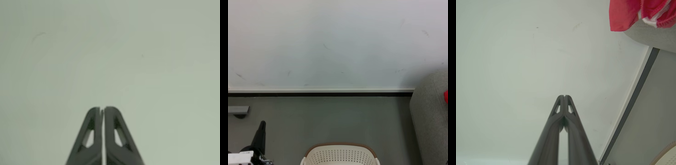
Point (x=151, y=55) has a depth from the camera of 59.2cm.
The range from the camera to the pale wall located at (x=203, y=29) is 57.0cm.
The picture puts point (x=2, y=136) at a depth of 68.3cm.
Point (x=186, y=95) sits 64.5cm from the camera.
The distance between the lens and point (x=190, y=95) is 64.5cm.
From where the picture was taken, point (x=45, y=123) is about 66.7cm away.
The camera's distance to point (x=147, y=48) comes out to 58.5cm.
